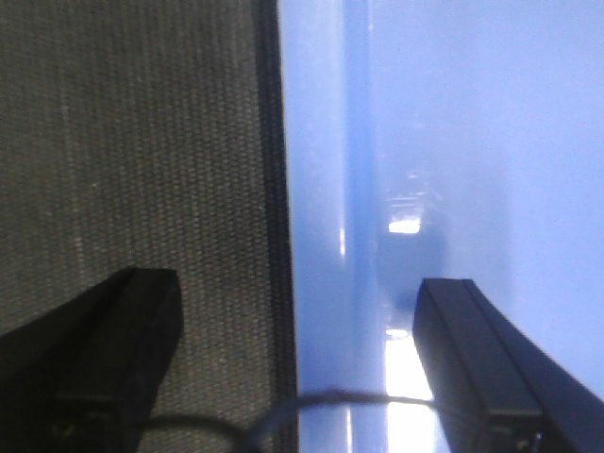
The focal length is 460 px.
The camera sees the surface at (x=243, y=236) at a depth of 159 mm.
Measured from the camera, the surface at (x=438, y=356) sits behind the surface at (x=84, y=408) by 26 mm.
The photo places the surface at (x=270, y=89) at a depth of 157 mm.
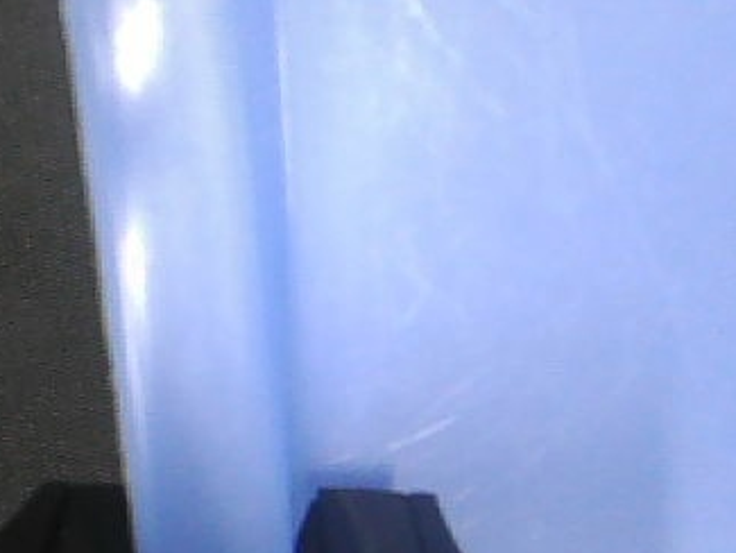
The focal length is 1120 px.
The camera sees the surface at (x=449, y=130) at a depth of 118 mm.
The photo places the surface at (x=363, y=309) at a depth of 119 mm.
